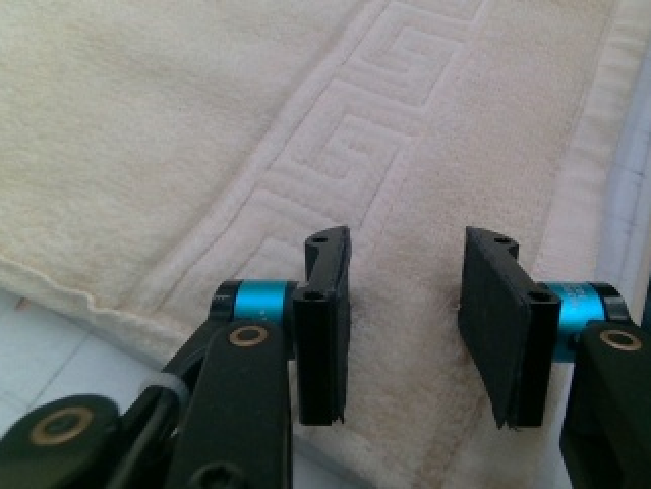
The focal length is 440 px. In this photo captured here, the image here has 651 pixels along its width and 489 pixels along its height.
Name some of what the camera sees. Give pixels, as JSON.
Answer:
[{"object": "woven key-pattern band", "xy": [340, 153]}]

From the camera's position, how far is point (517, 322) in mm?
70

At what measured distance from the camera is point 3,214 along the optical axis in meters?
0.135

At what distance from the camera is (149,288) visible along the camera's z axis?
0.122 metres

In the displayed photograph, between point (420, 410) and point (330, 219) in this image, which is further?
point (330, 219)

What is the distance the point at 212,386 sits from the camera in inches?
2.42

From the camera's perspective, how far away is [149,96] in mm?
156

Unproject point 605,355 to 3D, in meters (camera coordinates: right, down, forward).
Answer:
(0.042, 0.017, 0.063)

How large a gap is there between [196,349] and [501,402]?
53 mm

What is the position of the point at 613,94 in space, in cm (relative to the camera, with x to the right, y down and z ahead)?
(10.6, -5.5, 15.3)

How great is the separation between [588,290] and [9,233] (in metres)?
0.149

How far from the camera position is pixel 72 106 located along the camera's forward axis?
15.5cm

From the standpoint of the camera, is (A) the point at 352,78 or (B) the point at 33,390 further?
(A) the point at 352,78

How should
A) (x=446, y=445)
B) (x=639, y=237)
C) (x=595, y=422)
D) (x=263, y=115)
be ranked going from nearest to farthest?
(x=595, y=422), (x=446, y=445), (x=639, y=237), (x=263, y=115)

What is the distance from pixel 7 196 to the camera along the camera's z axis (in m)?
0.138

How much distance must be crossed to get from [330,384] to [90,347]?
71 millimetres

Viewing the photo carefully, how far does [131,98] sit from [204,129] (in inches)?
1.18

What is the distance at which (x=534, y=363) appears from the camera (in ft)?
0.229
